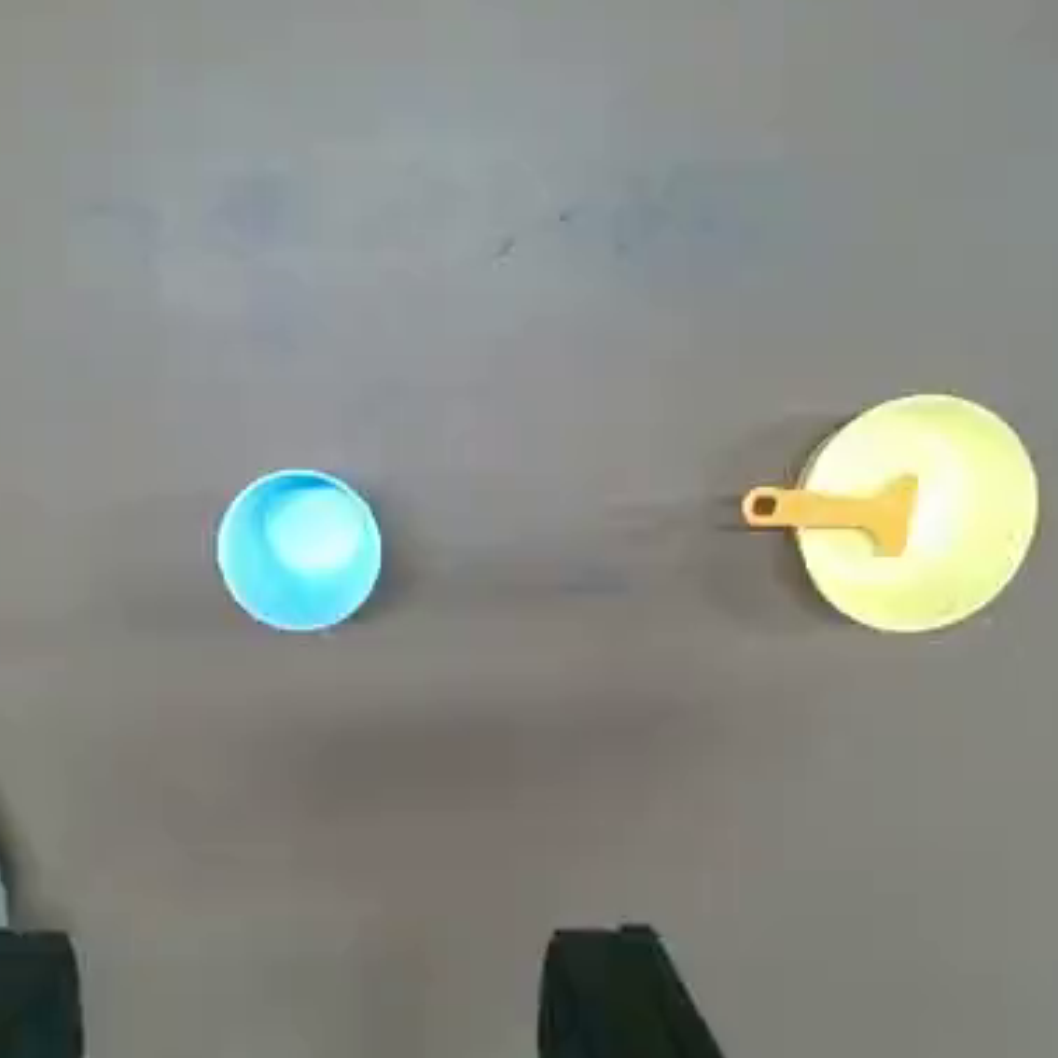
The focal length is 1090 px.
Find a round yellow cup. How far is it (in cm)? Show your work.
Position in the image: (975, 519)
Opposite edges: (918, 396), (918, 631)
Apparent span = 631 - 396 = 235 px
Physical span ~ 11.9 cm
Depth = focal length * physical span / apparent span = 1090 * 11.9 / 235 = 55.2 cm
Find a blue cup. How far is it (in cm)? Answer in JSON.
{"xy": [298, 538], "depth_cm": 57.9}
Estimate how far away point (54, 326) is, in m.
0.567
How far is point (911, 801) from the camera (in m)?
0.618
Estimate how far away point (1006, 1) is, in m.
0.526
